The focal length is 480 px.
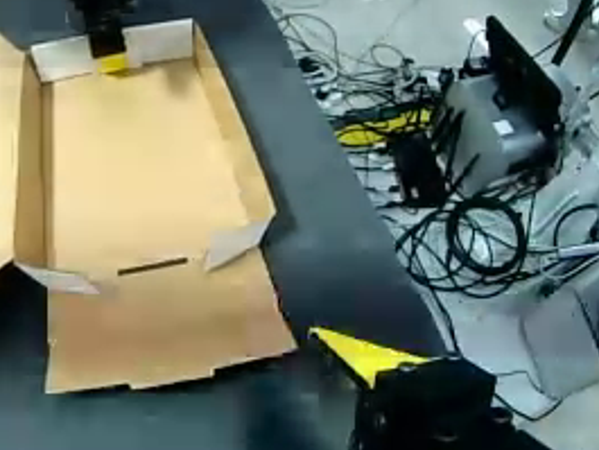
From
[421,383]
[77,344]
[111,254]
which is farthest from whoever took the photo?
[111,254]

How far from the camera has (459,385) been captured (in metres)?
0.09

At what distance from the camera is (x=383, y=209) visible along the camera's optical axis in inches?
45.32

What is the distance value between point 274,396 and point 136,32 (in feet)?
0.92

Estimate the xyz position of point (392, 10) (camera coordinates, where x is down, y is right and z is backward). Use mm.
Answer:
(-846, 429, -1814)

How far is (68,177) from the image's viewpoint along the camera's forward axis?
0.30 metres

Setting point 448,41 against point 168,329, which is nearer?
point 168,329

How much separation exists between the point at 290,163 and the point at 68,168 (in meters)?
0.16

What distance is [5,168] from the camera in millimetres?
251

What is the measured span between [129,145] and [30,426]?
207 mm

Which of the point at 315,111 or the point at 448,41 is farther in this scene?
the point at 448,41

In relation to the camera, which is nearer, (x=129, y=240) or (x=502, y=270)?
(x=129, y=240)

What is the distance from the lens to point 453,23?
6.059 ft

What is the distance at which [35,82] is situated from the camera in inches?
12.61

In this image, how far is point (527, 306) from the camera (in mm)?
1080

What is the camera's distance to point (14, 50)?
30.1cm

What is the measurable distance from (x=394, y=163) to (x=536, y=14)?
1.56 meters

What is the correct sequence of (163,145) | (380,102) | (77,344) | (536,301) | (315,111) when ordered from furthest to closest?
(380,102) → (536,301) → (315,111) → (163,145) → (77,344)

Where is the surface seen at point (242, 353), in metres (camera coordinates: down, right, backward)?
(0.074, -0.029, -0.267)

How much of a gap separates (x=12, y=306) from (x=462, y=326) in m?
0.97

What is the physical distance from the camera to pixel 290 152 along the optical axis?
1.146 ft

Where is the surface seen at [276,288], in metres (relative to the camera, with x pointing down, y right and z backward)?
(0.039, -0.013, -0.295)

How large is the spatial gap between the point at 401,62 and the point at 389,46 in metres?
0.09
